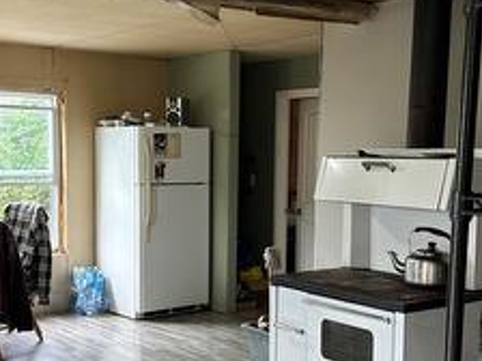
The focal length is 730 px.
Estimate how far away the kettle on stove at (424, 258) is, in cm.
317.2
